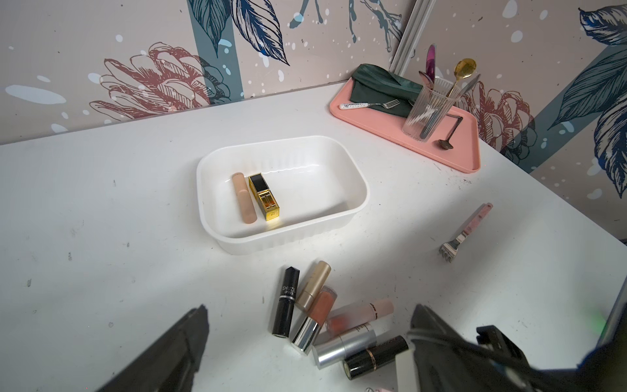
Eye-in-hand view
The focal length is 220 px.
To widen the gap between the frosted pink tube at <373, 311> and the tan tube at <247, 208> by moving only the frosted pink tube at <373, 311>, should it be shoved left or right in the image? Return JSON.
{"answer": "right"}

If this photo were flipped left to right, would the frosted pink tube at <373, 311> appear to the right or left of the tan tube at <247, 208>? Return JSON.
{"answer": "left"}

